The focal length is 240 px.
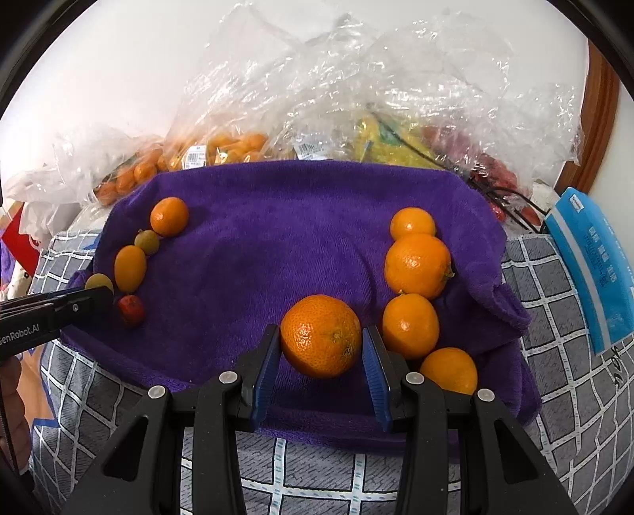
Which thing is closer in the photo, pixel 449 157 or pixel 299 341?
pixel 299 341

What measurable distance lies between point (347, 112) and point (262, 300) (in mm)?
211

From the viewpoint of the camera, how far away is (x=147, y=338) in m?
0.14

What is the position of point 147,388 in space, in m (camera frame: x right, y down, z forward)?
(-0.094, 0.064, 0.096)

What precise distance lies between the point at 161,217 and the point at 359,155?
201 mm

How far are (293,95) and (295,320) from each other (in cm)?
26.0

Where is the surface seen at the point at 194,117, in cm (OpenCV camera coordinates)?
(-17.3, -20.7, 25.2)

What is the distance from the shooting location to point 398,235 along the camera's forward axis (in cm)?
17.1

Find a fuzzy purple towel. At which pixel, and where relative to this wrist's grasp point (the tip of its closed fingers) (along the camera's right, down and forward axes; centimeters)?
[277, 246], offset (-3.5, -5.5, 6.0)

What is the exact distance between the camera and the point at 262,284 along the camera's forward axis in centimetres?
16.7

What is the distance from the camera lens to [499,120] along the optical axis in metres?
0.20

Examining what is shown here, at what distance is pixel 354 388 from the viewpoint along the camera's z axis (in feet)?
0.40

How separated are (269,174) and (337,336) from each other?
0.17m

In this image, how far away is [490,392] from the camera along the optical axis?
6.2 centimetres

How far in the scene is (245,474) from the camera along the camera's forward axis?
95 mm

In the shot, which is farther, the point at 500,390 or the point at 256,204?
the point at 256,204

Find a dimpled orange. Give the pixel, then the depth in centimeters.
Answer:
(321, 336), 10.2 centimeters

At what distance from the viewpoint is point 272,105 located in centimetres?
24.4

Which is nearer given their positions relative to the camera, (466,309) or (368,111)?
(466,309)
